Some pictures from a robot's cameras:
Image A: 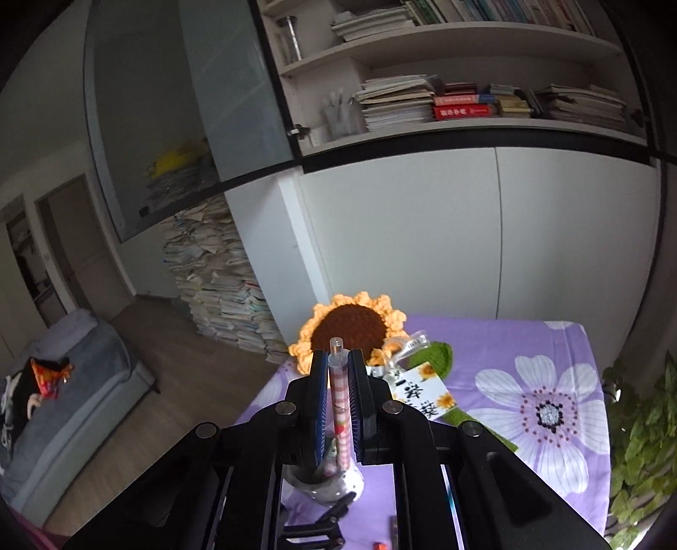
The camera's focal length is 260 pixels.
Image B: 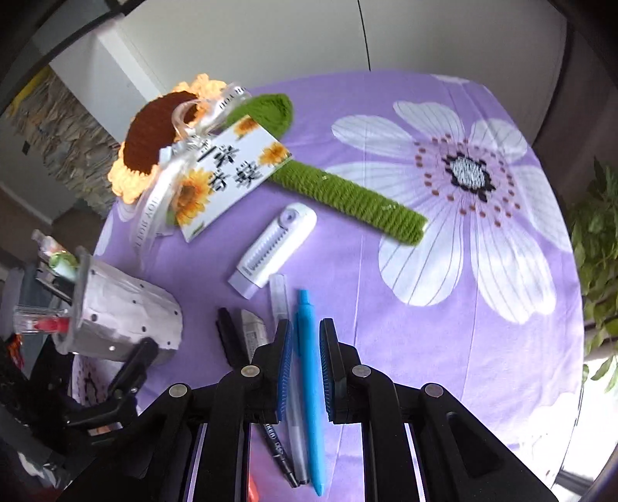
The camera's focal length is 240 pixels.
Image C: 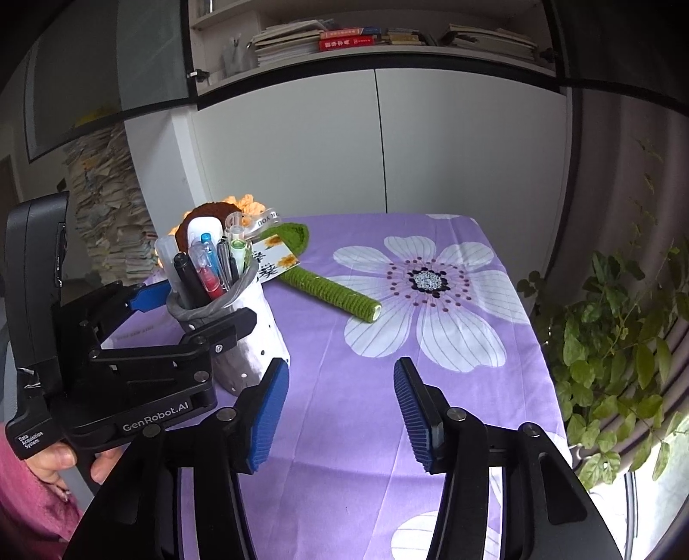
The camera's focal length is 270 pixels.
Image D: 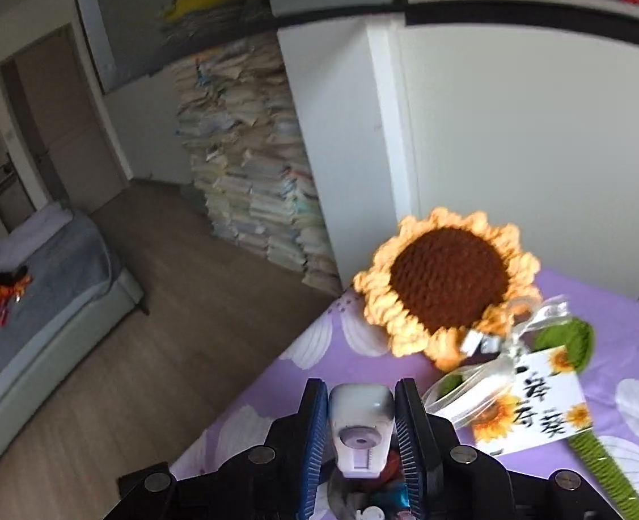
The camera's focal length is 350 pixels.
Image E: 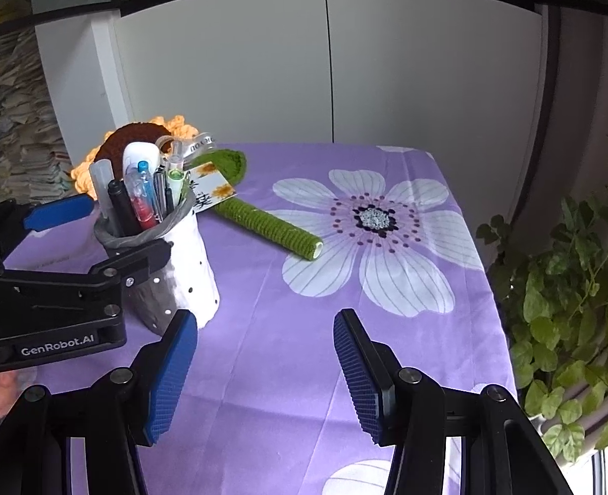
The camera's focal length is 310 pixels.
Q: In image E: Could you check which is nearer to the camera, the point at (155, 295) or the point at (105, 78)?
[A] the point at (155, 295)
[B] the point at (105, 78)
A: [A]
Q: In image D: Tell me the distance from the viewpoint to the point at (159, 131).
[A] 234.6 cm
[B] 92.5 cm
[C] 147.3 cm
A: [A]
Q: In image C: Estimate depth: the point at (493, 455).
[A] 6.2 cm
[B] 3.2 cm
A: [A]
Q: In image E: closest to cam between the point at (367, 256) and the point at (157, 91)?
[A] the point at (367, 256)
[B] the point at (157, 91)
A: [A]
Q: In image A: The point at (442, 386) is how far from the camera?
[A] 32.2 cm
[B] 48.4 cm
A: [A]
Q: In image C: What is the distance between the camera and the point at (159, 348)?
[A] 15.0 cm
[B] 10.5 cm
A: [B]
